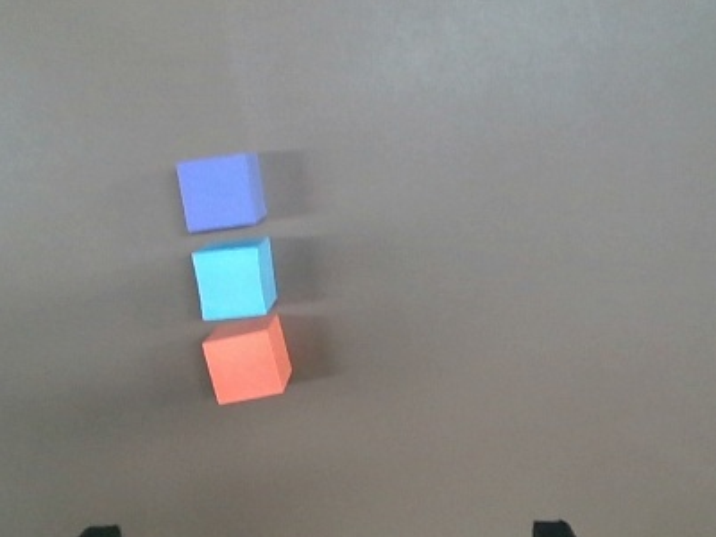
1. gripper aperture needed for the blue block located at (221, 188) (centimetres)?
About 7.0 centimetres.
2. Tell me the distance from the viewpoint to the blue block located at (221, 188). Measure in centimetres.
About 59.3 centimetres.
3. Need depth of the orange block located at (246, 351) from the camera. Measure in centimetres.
About 62.6 centimetres.
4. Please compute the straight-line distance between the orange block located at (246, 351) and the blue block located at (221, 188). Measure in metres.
About 0.147 metres.
